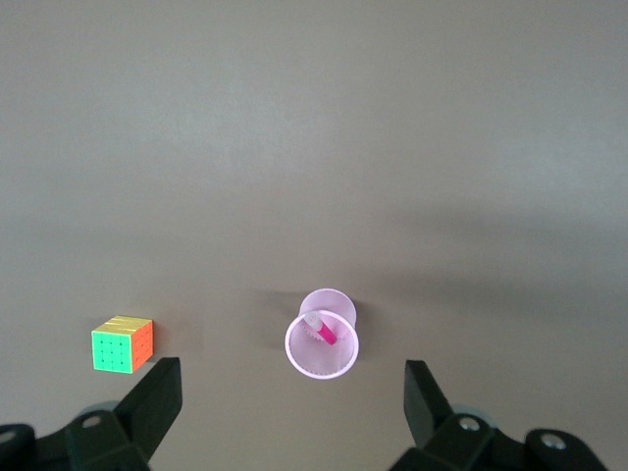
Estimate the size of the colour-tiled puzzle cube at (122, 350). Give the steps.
True size ≈ 8.6 cm
Opposite edges: (122, 316), (122, 373)
Size in the image = 373 - 316 = 57 px
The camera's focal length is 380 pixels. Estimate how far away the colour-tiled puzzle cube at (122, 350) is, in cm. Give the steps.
Depth = focal length · true size / size in the image = 380 · 8.6 / 57 = 57.3 cm
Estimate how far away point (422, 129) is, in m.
0.499
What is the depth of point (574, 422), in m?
0.547
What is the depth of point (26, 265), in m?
0.597
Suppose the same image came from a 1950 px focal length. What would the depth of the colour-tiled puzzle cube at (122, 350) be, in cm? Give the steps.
Depth = focal length · true size / size in the image = 1950 · 8.6 / 57 = 294.2 cm
